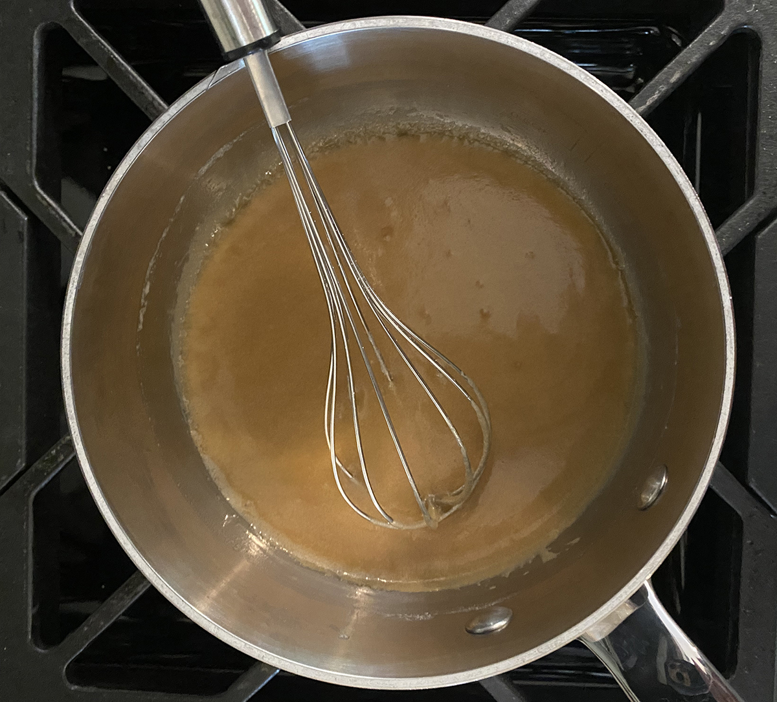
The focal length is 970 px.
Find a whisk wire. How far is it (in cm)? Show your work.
Location: (390, 325)
Opposite edges: (281, 126), (443, 517)
Span in the image = √((443 − 281)² + (517 − 126)²) = 423 px
True span ≈ 13.4 cm
Distance from the camera = focal length × true span ÷ span in the image = 970 × 13.4 ÷ 423 = 30.7 cm
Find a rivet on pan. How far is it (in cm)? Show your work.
Location: (490, 620)
Opposite edges: (466, 629), (512, 613)
Span in the image = √((512 − 466)² + (629 − 613)²) = 49 px
True span ≈ 1.5 cm
Distance from the camera = focal length × true span ÷ span in the image = 970 × 1.5 ÷ 49 = 29.7 cm
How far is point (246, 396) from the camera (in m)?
0.318
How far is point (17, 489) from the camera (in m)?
0.295
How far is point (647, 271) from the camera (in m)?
0.305
